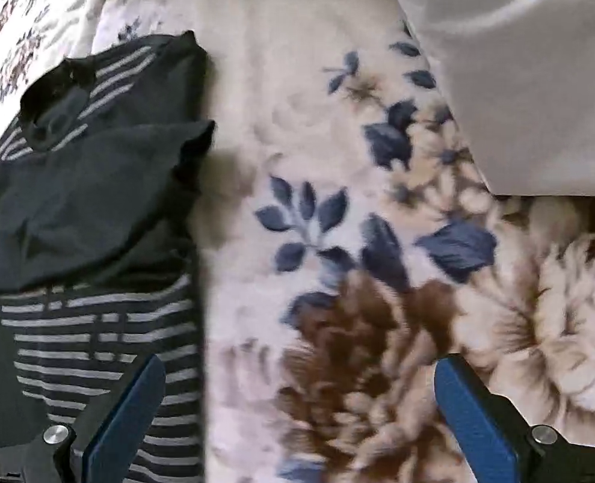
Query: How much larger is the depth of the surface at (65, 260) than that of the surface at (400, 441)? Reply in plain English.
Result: Roughly 125mm farther from the camera.
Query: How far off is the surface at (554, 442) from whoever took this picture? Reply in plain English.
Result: That's 58mm.
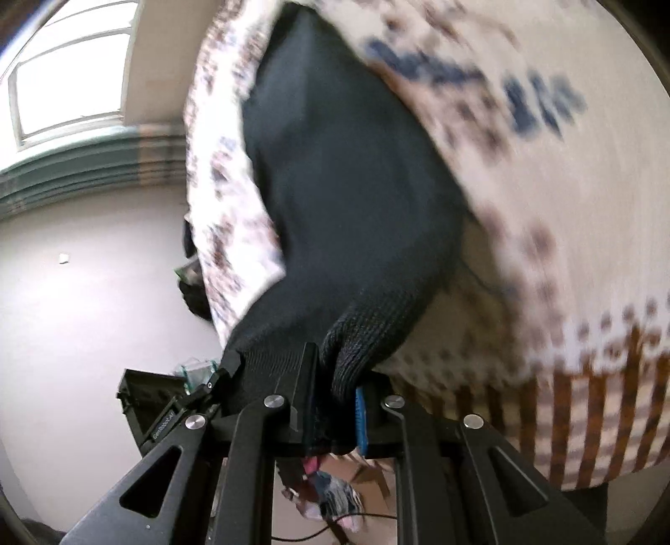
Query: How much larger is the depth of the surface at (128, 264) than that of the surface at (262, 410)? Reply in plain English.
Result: Roughly 1468mm farther from the camera.
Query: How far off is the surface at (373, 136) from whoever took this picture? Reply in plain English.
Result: That's 216mm.
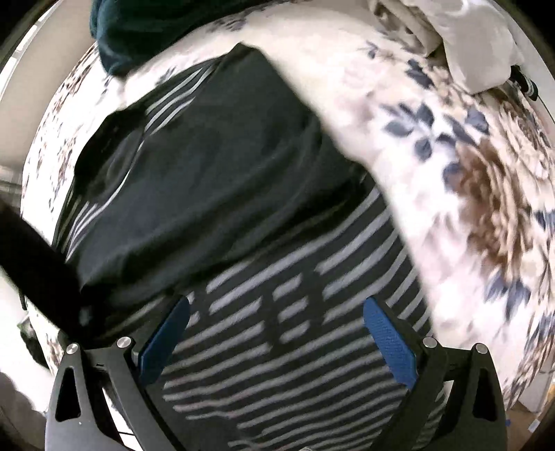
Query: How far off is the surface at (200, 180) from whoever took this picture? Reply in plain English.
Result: That's 189mm.
